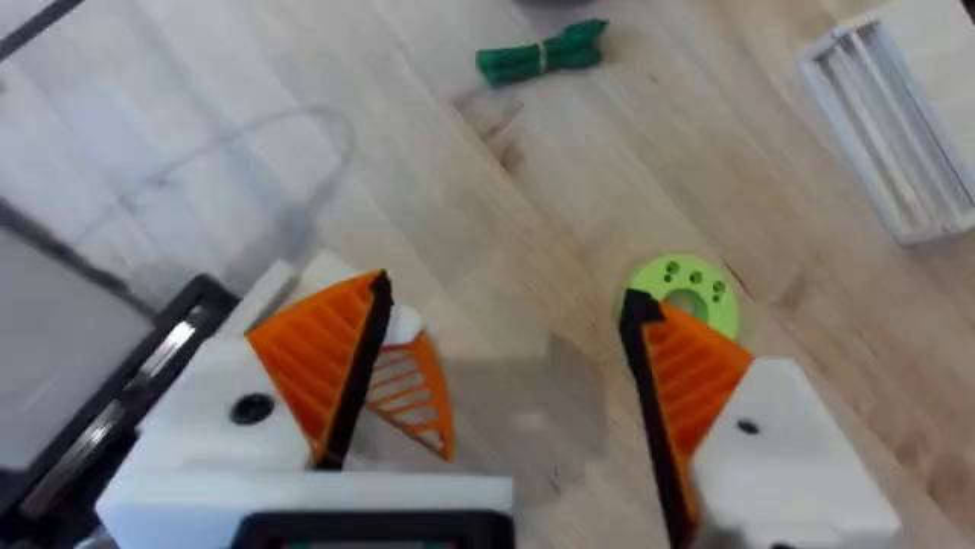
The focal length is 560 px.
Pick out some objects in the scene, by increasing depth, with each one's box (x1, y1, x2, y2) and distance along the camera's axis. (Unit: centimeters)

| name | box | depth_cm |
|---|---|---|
| lime green plastic ring | [628, 255, 739, 340] | 41.9 |
| green bundled cable | [475, 20, 608, 87] | 42.6 |

